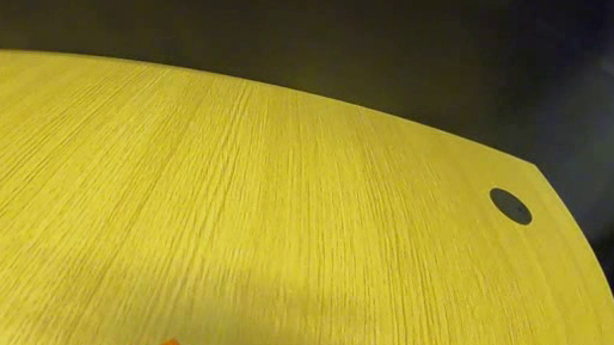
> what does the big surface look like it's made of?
wood or wood-effect laminate
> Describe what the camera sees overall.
A yellowish wood-grain surface with a curved far edge fills most of the view, with a dark oval spot near its right-hand corner. Beyond the edge it's dark and blurry. A tiny bit of something orange pokes in at the bottom of the frame.
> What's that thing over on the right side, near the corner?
a dark oval spot, maybe a cable hole or cap
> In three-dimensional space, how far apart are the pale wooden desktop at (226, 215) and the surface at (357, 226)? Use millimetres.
92
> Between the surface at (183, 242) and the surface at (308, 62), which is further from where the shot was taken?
surface at (308, 62)
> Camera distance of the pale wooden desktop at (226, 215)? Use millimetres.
227
